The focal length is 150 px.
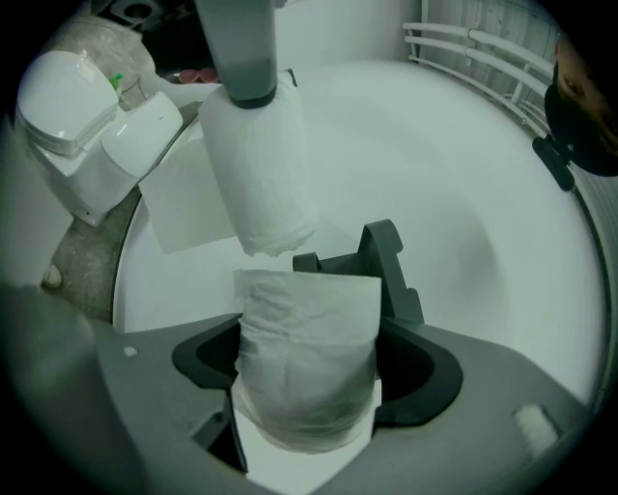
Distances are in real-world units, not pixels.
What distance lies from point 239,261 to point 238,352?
180 mm

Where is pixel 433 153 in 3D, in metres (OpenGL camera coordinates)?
(0.272, 0.206, -0.235)

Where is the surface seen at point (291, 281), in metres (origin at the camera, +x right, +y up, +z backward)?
(-0.009, -0.016, -0.063)

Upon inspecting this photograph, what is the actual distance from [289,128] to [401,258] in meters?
0.196

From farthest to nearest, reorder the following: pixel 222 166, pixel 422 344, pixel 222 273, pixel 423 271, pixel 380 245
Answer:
1. pixel 222 273
2. pixel 423 271
3. pixel 380 245
4. pixel 222 166
5. pixel 422 344

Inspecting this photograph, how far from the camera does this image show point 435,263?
168 mm

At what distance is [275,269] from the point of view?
0.209 meters

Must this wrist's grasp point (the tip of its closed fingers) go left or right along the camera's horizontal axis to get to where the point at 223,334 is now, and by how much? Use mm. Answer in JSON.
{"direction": "left", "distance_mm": 33}

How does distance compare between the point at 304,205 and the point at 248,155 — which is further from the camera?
the point at 304,205

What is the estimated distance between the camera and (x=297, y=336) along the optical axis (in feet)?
0.181

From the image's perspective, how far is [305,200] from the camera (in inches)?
3.23

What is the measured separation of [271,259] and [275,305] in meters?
0.161

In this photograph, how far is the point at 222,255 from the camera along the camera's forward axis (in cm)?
23.4

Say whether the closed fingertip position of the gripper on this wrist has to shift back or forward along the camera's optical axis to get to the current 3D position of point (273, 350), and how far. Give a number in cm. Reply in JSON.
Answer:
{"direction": "back", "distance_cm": 5.2}

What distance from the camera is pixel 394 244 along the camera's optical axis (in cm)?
10.0

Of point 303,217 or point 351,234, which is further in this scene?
point 351,234

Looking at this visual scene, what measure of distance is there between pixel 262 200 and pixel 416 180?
0.918 feet

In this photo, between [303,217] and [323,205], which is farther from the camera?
[323,205]

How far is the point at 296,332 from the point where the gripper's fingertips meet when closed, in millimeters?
54

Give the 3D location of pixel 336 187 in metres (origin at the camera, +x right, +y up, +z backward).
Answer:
(0.044, 0.102, -0.241)

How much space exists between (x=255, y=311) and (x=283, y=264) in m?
0.147

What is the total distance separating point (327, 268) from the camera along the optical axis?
196 mm

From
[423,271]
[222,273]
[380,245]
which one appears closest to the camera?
[380,245]

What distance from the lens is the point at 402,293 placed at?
8.7cm

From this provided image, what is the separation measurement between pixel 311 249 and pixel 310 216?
12.5 cm

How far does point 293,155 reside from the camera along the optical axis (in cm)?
6.8

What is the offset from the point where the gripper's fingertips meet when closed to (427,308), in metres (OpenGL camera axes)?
(0.158, -0.030, -0.045)
